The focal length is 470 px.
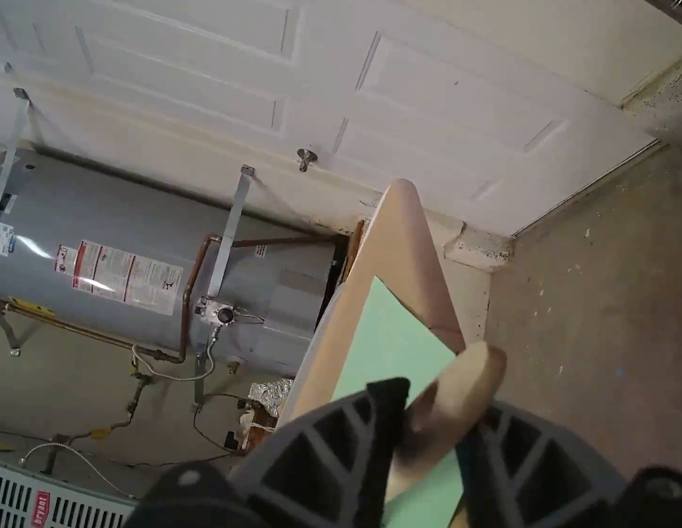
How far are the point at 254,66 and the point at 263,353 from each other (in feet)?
3.454

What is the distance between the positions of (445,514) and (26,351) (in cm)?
251.9

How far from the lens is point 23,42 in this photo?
1.391 meters

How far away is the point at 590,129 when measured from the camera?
1.073 metres

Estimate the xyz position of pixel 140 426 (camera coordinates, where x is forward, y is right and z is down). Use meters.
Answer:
(2.132, -0.923, 0.731)

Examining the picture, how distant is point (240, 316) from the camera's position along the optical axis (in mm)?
1738

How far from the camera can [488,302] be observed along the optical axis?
1.841 meters

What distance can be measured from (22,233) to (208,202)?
0.720 m

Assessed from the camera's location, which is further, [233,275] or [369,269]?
[233,275]

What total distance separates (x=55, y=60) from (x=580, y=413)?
189.0cm

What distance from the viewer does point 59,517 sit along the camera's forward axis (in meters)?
1.349

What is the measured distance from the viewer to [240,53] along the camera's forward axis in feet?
4.011

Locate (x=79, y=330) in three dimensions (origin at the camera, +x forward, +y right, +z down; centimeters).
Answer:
(192.0, -106.9, 26.8)

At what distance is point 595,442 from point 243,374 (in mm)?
1649

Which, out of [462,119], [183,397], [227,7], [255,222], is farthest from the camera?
[183,397]

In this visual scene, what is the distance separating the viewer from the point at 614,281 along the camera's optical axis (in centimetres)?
111.5

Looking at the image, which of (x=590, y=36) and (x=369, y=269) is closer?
(x=369, y=269)

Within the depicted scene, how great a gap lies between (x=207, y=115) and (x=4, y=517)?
1.413m

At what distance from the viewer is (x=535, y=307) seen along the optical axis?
147.0cm

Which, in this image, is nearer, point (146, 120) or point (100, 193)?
point (146, 120)

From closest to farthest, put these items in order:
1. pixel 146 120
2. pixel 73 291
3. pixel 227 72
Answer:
pixel 227 72
pixel 146 120
pixel 73 291

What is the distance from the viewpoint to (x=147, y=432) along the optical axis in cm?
212.8

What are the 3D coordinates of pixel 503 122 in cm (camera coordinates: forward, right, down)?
(115.6, 41.8, -37.9)
